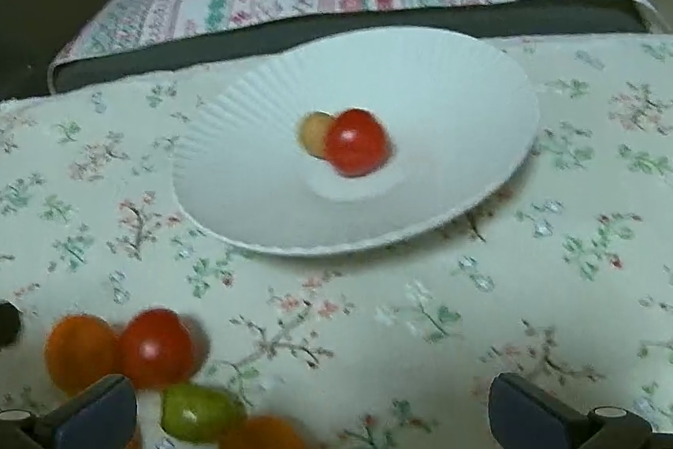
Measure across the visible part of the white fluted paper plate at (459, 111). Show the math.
True span: about 20.7 cm
Edge pixels: (174, 182), (536, 100)
Span in the image = sqrt((536 - 174)^2 + (182 - 100)^2) = 371 px
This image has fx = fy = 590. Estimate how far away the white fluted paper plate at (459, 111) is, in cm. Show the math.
Depth = focal length * true span / span in the image = 590 * 20.7 / 371 = 32.9 cm
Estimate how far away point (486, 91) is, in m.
0.329
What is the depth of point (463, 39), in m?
0.355
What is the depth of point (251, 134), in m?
0.373
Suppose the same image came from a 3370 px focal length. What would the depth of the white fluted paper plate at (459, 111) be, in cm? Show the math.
Depth = focal length * true span / span in the image = 3370 * 20.7 / 371 = 188.0 cm
